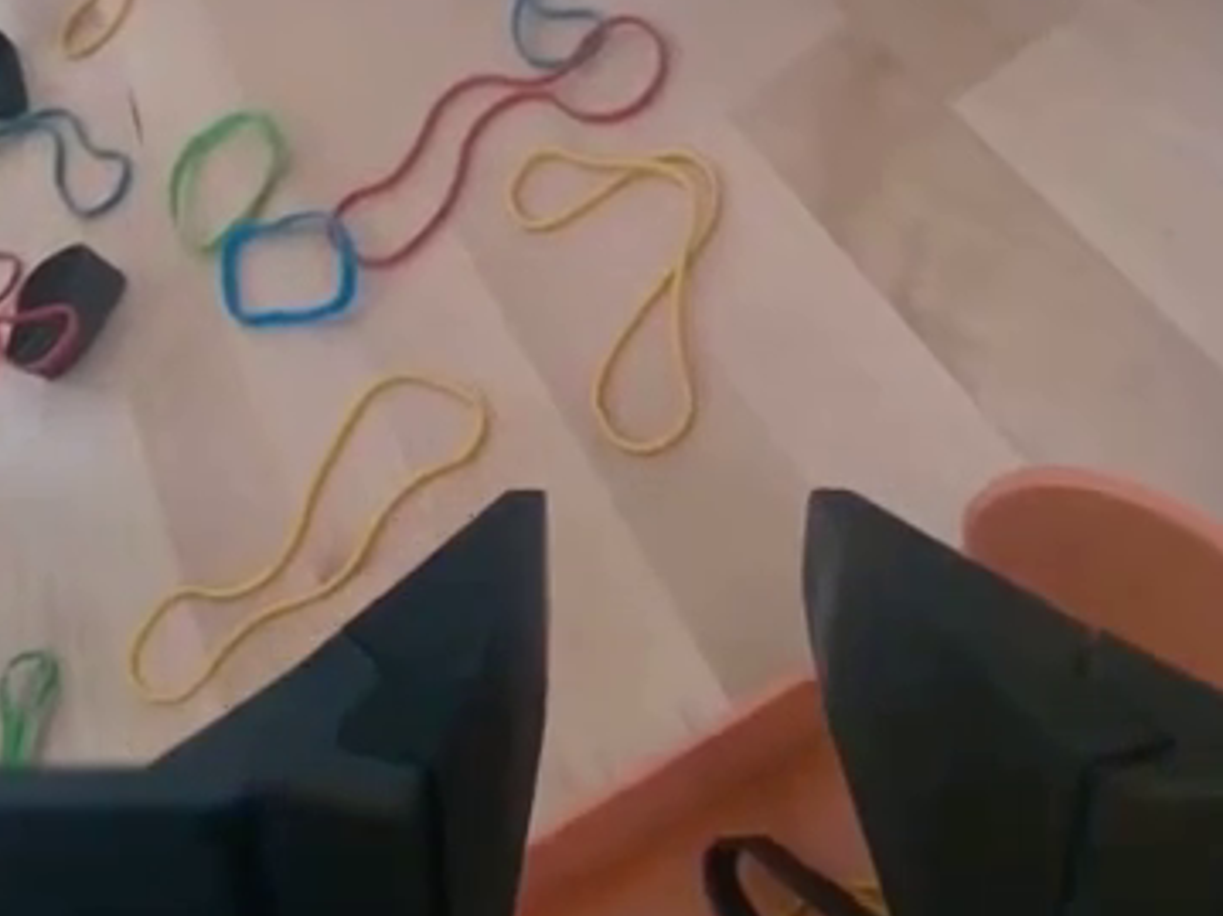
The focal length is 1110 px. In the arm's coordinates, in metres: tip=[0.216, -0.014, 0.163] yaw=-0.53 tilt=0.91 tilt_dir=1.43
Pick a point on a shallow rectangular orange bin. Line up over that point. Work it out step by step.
Shallow rectangular orange bin: at (611, 907)
Spot straight below the gripper: (943, 751)
Offset right in the picture: about -0.082 m
Offset up in the picture: about -0.032 m
Picture right, in the arm's axes = (cos(yaw), sin(yaw)) = (cos(-0.53), sin(-0.53)) = (0.863, -0.506)
Picture up, in the arm's axes = (-sin(yaw), cos(yaw)) = (0.506, 0.863)
Move = offset right * picture right + offset up * picture up = -0.082 * (0.863, -0.506) + (-0.032) * (0.506, 0.863) = (-0.087, 0.014) m
New position = tip + move = (0.216, -0.014) + (-0.087, 0.014) = (0.129, 0.000) m
Distance to move = sqrt((-0.087)^2 + 0.014^2) = 0.088 m
Lined up already (within 0.02 m)? 0.088 >= 0.02, so no
